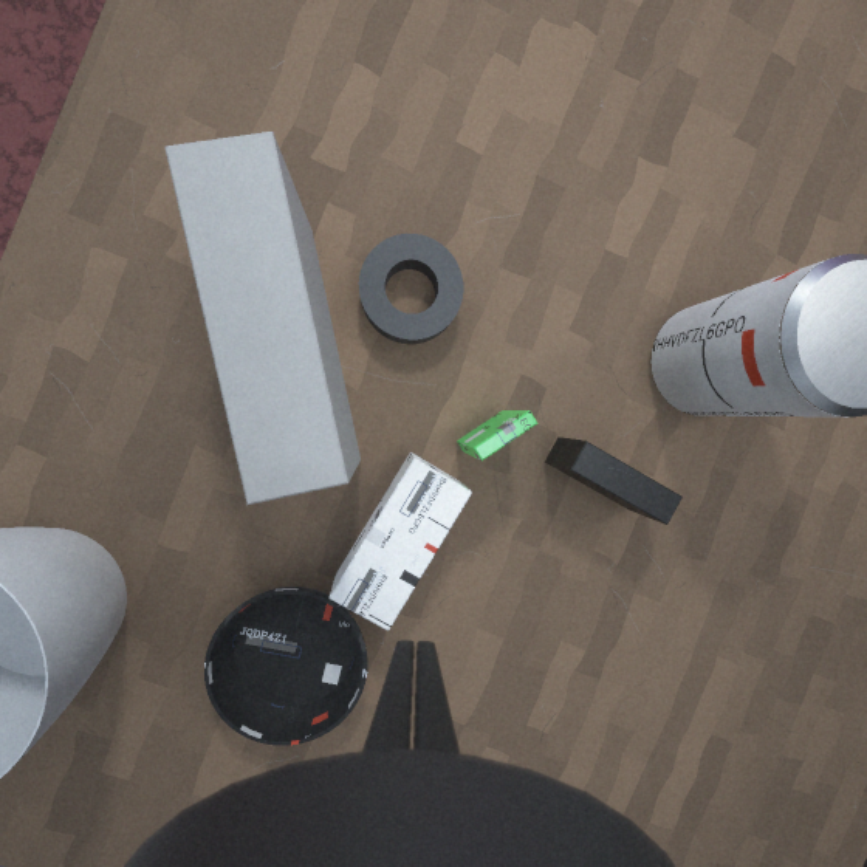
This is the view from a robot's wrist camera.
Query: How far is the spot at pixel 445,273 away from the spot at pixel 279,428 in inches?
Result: Approx. 5.7 inches.
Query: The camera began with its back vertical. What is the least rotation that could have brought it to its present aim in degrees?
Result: Approx. 83°.
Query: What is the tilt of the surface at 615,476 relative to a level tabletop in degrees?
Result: Approx. 0°.
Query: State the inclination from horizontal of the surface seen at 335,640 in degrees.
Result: Approx. 0°.
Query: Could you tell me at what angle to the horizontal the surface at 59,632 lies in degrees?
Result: Approx. 87°.
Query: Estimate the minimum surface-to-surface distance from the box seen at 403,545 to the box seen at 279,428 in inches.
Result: Approx. 1.0 inches.
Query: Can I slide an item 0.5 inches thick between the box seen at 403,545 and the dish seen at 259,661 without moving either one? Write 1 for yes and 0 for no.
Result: 0
